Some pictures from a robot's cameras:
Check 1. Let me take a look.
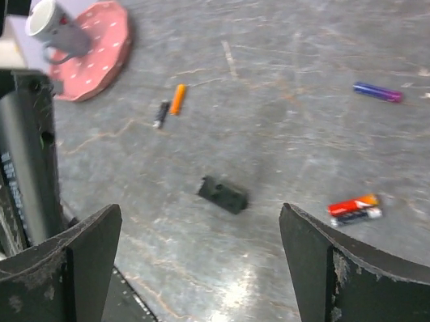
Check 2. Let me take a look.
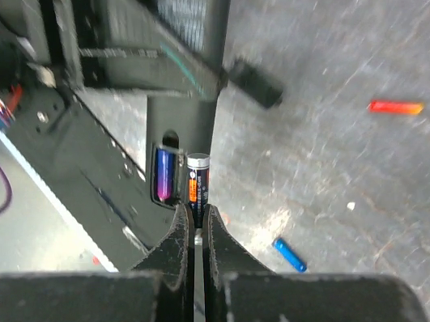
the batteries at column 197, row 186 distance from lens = 13.8 centimetres
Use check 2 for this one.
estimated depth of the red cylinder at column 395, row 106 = 29.3 centimetres
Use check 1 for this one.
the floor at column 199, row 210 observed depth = 37.5 centimetres
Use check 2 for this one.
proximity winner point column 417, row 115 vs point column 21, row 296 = point column 21, row 296
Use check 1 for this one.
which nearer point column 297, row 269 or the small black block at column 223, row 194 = point column 297, row 269
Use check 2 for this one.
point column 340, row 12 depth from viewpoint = 30.4 centimetres
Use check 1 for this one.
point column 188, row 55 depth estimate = 46.1 centimetres
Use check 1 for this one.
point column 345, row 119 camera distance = 32.8 centimetres
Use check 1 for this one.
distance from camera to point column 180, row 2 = 50.5 centimetres
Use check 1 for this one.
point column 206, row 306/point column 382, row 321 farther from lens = point column 206, row 306
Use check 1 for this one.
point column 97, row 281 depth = 11.3 centimetres
